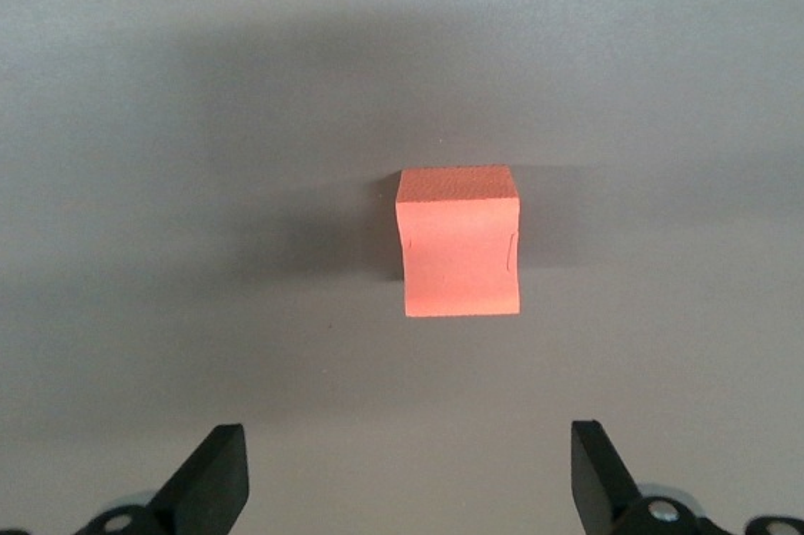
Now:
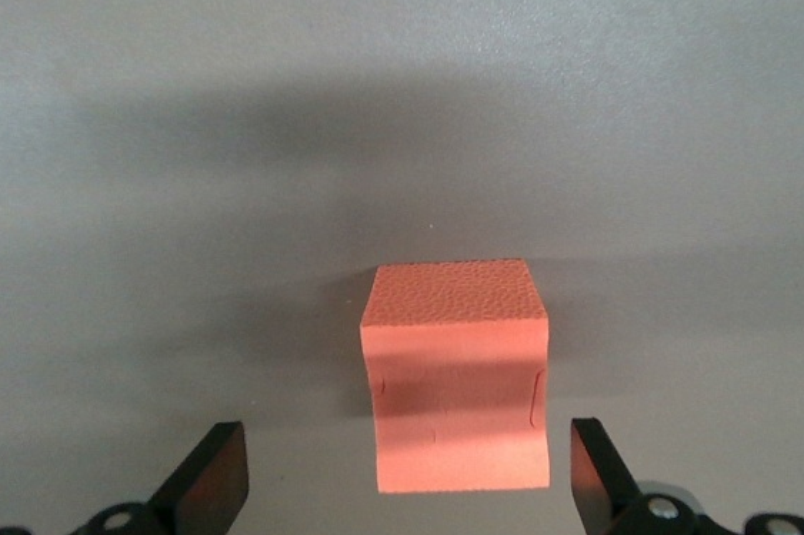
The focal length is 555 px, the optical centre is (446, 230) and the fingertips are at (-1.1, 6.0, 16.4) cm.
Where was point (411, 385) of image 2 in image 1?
[429, 243]
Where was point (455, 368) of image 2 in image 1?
[457, 231]
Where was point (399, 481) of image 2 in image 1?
[419, 309]
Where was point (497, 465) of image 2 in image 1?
[485, 297]
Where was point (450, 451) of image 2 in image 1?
[454, 288]
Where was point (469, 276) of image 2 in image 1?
[467, 175]
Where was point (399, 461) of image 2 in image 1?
[419, 295]
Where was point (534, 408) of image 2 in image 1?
[509, 258]
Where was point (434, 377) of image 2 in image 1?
[444, 237]
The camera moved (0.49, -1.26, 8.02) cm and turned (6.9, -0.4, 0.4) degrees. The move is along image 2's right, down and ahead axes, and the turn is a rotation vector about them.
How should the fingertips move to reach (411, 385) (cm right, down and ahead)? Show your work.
Match in image 1: (429, 243)
Lens distortion: small
Without the rotation = (429, 243) rotated by (-6.9, 0.4, -0.4) degrees = (433, 310)
Disparity in y = 310 - 385 = -75 px
Pixels from centre = 310 - 230 = 80 px
Depth = (focal length · move down - pixels from centre · move ahead) / disparity = (555 · (-1.26) - 80 · 8.02) / (-75) = (-699.3 - 641.6) / (-75) = -1340.9 / (-75) = 17.9 cm
Right of the camera = (x - centre x) · depth / focal length = (411 - 446) · 17.9 / 555 = -1.1 cm
Down from the camera = (y - centre y) · depth / focal length = (385 - 230) · 17.9 / 555 = 5.0 cm
Offset = (right, down, depth) - fingertips = (-1.1, 5.0, 17.9) - (-1.1, 6.0, 16.4) = (0.0, -1.0, 1.5) cm
Between the fingers? no
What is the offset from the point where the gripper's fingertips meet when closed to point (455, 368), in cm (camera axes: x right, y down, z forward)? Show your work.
Match in image 1: (457, 231)
Lens distortion: small
Without the rotation = (457, 231) rotated by (-6.9, 0.4, -0.4) degrees = (461, 298)
Disparity in y = 298 - 368 = -70 px
Pixels from centre = 298 - 230 = 68 px
Depth = (focal length · move down - pixels from centre · move ahead) / disparity = (555 · (-1.26) - 68 · 8.02) / (-70) = (-699.3 - 545.36) / (-70) = -1244.66 / (-70) = 17.8 cm
Right of the camera = (x - centre x) · depth / focal length = (455 - 446) · 17.8 / 555 = 0.3 cm
Down from the camera = (y - centre y) · depth / focal length = (368 - 230) · 17.8 / 555 = 4.4 cm
Offset = (right, down, depth) - fingertips = (0.3, 4.4, 17.8) - (-1.1, 6.0, 16.4) = (1.4, -1.6, 1.4) cm
Between the fingers? maybe
